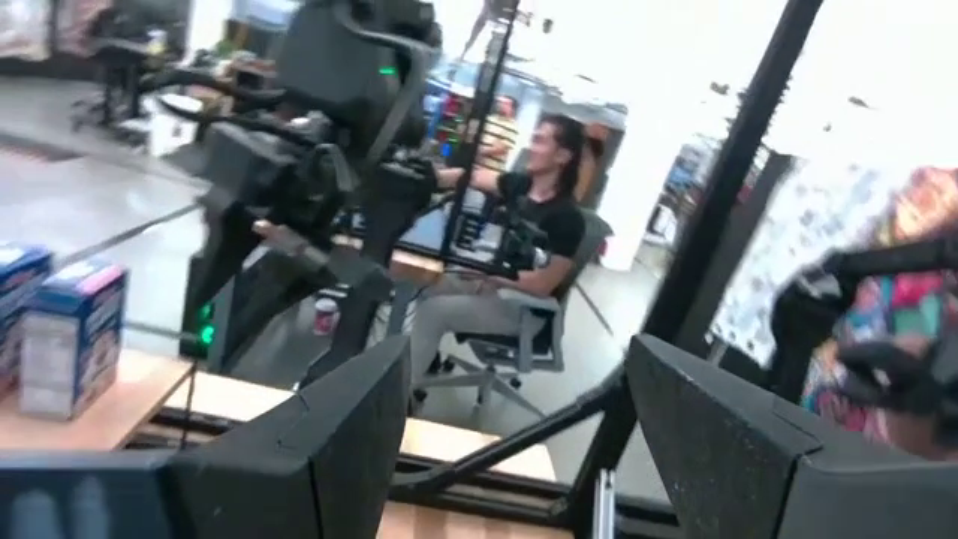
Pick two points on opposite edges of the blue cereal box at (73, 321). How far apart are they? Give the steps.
Real size ≈ 13.5 cm
Opposite edges: (64, 417), (79, 262)
Apparent size = sqrt((79 - 64)^2 + (417 - 262)^2) = 156 px
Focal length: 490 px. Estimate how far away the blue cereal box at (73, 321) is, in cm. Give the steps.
Distance = focal length * real size / apparent size = 490 * 13.5 / 156 = 42.4 cm
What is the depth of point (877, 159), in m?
2.64
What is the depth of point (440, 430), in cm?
80.8
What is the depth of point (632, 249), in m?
4.78
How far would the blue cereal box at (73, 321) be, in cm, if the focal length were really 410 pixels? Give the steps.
Distance = focal length * real size / apparent size = 410 * 13.5 / 156 = 35.5 cm
